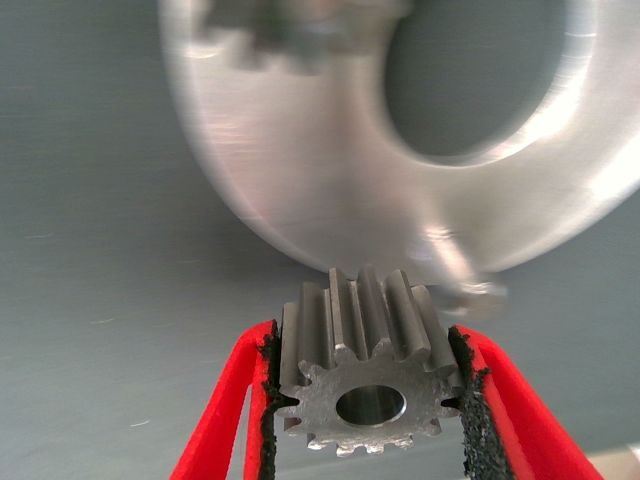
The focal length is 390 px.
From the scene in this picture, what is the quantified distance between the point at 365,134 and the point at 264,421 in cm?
7.0

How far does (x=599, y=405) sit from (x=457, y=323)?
0.454 ft

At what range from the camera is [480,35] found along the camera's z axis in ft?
0.313

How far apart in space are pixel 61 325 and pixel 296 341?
3.61 inches

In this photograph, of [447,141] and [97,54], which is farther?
[447,141]

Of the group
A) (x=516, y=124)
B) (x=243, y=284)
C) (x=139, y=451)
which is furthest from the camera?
(x=139, y=451)

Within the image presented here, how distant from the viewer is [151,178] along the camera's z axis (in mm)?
103

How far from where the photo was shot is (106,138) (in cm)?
9.5

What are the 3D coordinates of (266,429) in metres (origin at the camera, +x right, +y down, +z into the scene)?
(-0.011, 0.035, 0.072)

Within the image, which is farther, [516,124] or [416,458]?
[416,458]

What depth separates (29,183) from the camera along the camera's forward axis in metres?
0.099

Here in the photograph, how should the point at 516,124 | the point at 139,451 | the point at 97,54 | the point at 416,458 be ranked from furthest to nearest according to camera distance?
the point at 416,458 → the point at 139,451 → the point at 516,124 → the point at 97,54

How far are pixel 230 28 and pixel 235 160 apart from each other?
0.029 metres

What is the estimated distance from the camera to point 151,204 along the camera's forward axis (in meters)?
0.107

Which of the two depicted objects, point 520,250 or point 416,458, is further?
point 416,458

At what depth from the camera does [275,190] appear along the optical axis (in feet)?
0.341

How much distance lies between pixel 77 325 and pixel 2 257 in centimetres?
3.1

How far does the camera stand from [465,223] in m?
0.121

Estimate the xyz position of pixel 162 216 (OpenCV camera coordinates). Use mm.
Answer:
(-46, -8, 110)

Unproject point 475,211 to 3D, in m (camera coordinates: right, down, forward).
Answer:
(0.046, -0.010, 0.119)

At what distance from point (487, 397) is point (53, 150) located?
0.113m

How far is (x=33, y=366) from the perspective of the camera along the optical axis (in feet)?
0.446

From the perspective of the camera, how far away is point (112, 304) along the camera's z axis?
12.6 cm
